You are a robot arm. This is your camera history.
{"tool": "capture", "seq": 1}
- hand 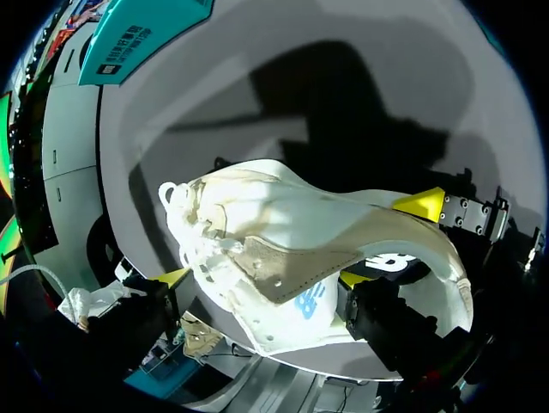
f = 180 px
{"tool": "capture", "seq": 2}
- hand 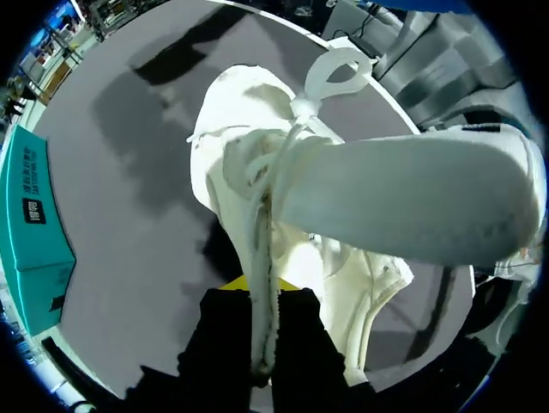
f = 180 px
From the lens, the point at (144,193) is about 19.1 centimeters away.
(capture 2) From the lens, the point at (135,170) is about 19.2 centimeters away.
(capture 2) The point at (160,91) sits 20.5 centimeters from the camera.
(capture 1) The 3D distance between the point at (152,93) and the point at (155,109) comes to 4.1 centimeters.
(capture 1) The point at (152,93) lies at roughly 22.7 centimeters from the camera.
